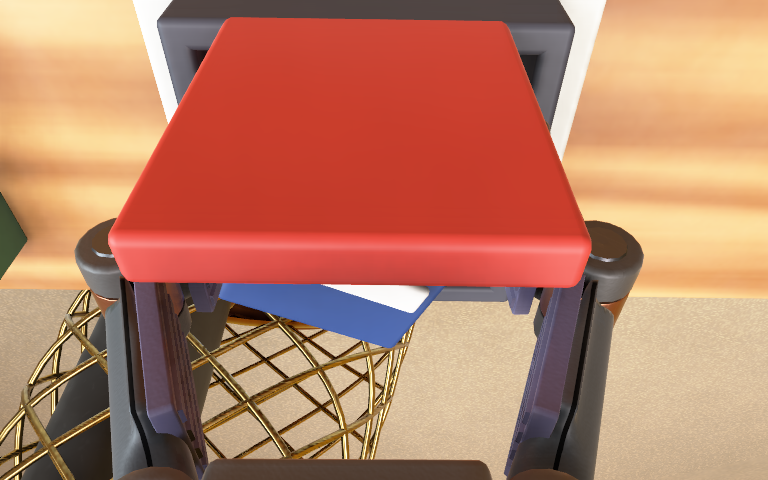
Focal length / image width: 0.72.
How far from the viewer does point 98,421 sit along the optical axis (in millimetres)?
605

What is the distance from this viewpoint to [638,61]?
0.735ft

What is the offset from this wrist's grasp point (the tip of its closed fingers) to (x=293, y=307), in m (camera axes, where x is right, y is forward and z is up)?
(-0.020, 0.017, -0.033)

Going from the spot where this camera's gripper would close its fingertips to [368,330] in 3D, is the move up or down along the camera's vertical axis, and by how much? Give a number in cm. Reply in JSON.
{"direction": "down", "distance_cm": 4.1}

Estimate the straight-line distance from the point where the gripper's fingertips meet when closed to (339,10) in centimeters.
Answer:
4.2

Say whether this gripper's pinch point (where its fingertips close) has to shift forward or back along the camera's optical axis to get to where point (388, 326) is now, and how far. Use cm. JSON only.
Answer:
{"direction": "forward", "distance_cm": 2.3}

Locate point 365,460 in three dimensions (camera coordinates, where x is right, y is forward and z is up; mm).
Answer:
(-2, 63, -25)

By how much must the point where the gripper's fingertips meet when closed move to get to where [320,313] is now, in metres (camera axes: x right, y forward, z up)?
(-0.013, 0.019, -0.035)

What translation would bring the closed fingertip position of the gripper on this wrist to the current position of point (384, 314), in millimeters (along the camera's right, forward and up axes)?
(4, 19, -35)

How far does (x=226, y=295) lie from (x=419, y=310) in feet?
0.171

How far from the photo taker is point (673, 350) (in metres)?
1.638

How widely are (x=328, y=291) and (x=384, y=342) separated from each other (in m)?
0.027

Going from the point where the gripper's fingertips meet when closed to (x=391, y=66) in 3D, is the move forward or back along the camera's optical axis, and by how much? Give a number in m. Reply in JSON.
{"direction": "back", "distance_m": 0.021}

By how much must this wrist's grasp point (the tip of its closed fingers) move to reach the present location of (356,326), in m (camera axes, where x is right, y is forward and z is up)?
(-0.003, 0.023, -0.039)

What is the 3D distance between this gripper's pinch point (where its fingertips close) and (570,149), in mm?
149

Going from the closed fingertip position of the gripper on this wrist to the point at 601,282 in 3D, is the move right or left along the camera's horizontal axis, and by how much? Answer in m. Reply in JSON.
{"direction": "right", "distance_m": 0.042}

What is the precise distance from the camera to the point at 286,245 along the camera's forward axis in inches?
3.03

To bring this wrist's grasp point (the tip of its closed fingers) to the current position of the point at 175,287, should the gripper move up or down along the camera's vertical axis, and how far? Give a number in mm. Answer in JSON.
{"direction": "down", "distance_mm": 24}

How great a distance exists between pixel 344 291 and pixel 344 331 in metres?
0.022

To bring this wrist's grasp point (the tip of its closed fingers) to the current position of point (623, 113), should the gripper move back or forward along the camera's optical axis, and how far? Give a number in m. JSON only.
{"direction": "forward", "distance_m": 0.105}
